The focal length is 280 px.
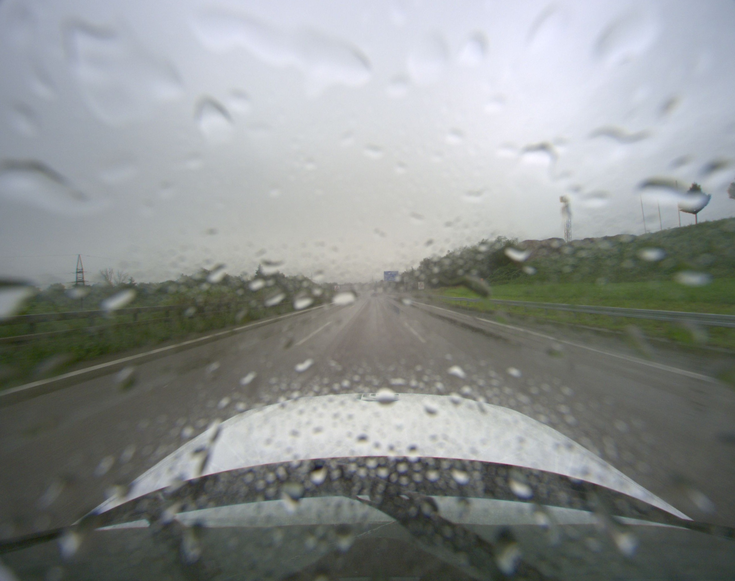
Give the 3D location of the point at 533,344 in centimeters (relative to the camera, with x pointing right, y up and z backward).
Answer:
(438, -150, -749)

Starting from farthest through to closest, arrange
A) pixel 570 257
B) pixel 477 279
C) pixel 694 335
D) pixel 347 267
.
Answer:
pixel 477 279
pixel 347 267
pixel 570 257
pixel 694 335

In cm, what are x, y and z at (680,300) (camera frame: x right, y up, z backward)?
(1387, -50, -1238)

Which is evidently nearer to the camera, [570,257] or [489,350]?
[489,350]

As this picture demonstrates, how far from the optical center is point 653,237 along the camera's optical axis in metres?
36.6

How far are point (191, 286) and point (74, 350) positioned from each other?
20.1 feet

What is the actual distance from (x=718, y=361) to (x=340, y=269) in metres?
61.1

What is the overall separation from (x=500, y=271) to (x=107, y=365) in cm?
6260

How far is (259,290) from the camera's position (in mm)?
20053

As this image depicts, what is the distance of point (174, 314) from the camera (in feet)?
36.3

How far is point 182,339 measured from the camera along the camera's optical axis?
385 inches

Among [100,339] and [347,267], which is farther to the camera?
[347,267]

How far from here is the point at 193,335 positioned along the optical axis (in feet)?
34.2

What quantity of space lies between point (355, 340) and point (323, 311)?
56.5m

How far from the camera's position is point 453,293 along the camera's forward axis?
152 ft

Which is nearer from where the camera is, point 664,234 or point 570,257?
point 664,234

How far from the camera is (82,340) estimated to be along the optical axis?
6.73m

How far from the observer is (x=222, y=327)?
12548 millimetres

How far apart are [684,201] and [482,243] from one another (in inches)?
1365

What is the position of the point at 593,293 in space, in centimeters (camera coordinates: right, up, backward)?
(1453, -29, -1810)

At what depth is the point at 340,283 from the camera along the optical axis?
64.6 meters

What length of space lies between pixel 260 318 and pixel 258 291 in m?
3.90

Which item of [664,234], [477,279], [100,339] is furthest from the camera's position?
[477,279]
